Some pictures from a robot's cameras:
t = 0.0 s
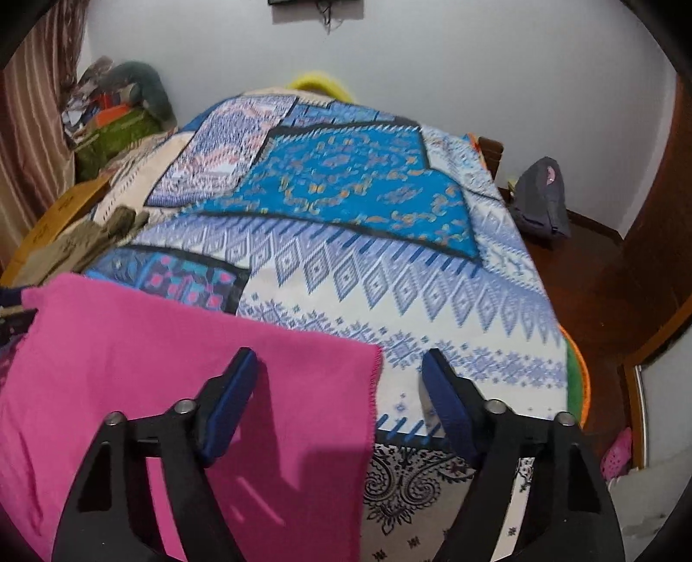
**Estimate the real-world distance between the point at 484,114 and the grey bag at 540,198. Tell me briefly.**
It comes to 0.491 metres.

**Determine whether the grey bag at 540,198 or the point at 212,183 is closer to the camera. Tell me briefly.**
The point at 212,183 is closest.

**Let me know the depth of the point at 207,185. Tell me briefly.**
Roughly 0.361 metres.

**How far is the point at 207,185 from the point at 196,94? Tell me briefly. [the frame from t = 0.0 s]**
That's roughly 1.356 metres.

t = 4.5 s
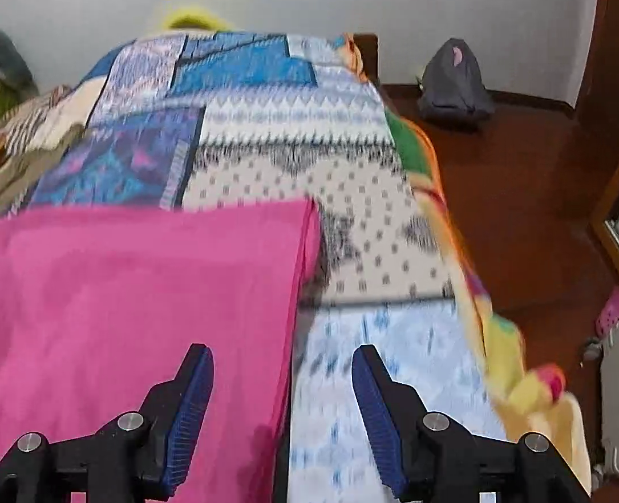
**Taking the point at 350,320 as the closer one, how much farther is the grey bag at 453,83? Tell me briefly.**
Estimated 1.070 metres.

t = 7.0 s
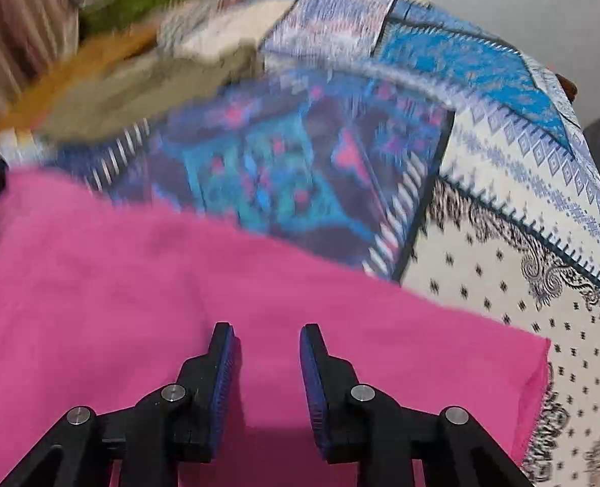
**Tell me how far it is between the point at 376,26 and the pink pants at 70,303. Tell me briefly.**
Looks like 0.529 metres.

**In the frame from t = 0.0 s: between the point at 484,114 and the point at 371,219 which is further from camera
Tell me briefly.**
The point at 484,114 is deeper.

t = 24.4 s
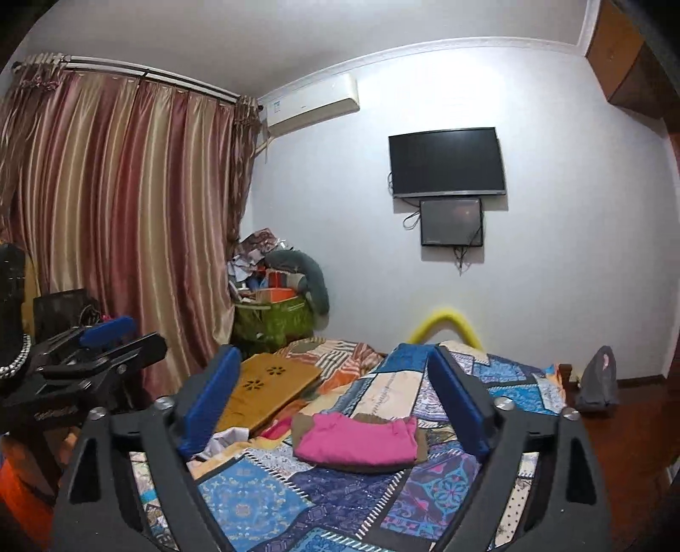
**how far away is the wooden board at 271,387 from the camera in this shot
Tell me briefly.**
Approximately 0.898 metres.

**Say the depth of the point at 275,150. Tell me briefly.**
Looks like 2.125 metres.

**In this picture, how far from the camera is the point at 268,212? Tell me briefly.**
Depth: 2.236 metres.

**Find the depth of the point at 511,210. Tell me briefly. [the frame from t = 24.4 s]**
I'd say 1.284 metres.

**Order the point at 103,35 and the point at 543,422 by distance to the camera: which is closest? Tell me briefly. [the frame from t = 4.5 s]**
The nearer one is the point at 543,422.

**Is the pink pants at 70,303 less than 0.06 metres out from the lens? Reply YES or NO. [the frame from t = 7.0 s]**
NO.

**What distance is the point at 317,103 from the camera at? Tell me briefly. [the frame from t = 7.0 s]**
Looks like 0.219 metres.

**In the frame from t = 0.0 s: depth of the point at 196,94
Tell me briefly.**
It's 1.087 metres away.

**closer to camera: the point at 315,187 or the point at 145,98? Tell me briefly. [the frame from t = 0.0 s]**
The closer one is the point at 315,187.

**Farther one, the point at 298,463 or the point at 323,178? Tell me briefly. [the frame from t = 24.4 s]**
It would be the point at 323,178.

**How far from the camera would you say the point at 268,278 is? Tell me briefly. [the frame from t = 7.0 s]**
0.149 metres from the camera.

